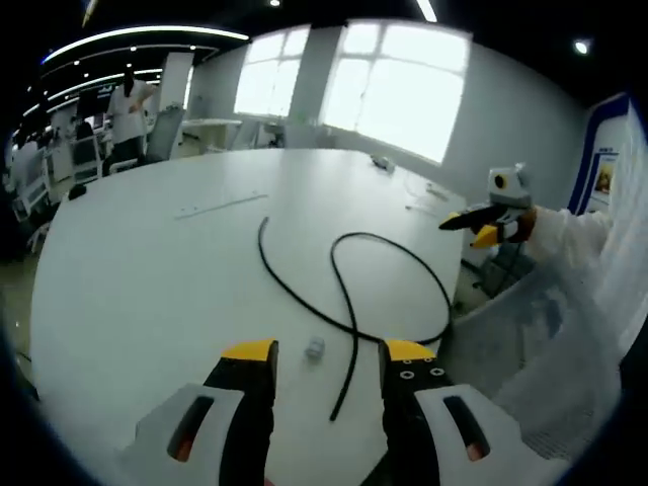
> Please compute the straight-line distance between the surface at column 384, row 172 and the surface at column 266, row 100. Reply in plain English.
Measured point to point, the surface at column 384, row 172 and the surface at column 266, row 100 are 2.83 m apart.
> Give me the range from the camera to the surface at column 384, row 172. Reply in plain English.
From where the picture was taken, the surface at column 384, row 172 is about 1.40 m away.
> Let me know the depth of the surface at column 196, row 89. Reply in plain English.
The distance between the lens and the surface at column 196, row 89 is 3.68 m.
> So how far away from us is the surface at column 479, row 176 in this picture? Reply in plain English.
The surface at column 479, row 176 appears at a camera distance of 1.75 m.
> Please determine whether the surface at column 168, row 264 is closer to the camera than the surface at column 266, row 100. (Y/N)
Y
